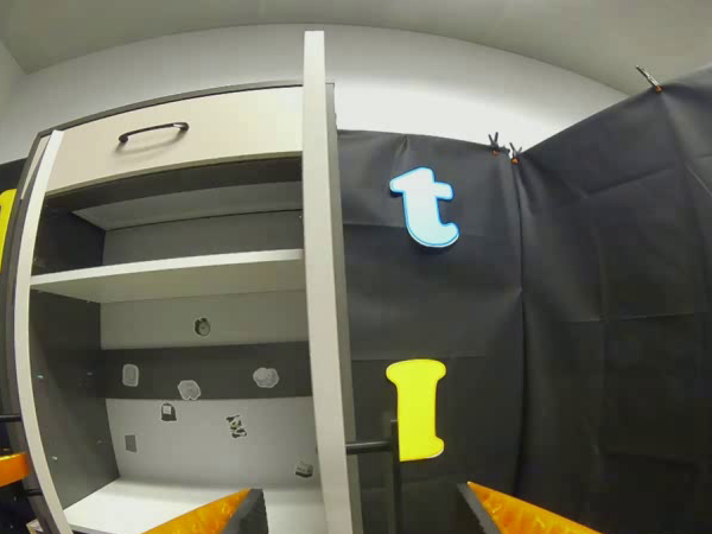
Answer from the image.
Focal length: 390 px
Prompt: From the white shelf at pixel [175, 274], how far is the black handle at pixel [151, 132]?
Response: 237 millimetres

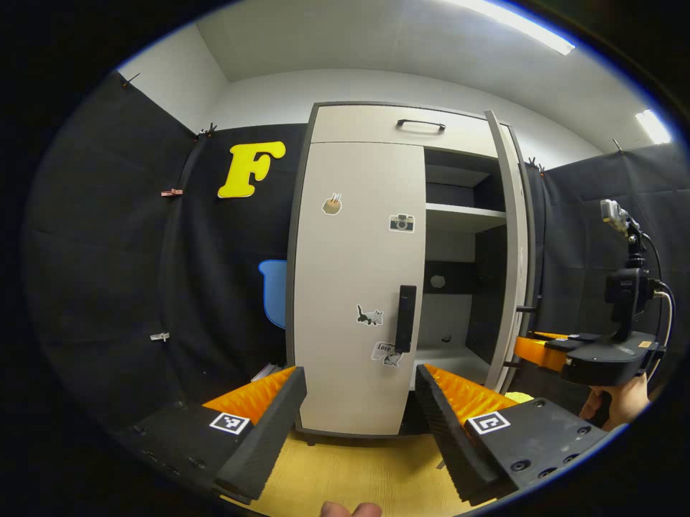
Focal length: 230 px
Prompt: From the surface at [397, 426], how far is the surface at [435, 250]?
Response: 612 millimetres

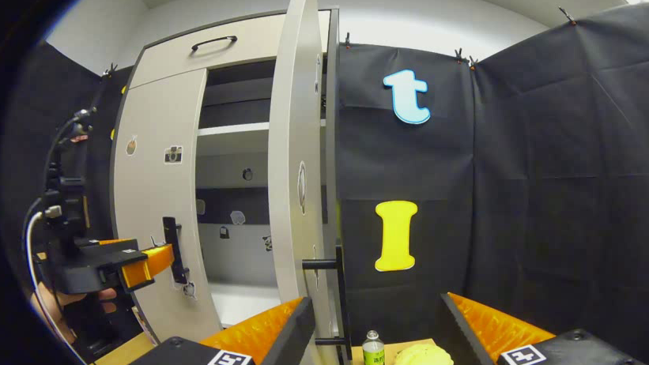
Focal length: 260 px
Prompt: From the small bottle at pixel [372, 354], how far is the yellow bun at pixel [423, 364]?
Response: 144 millimetres

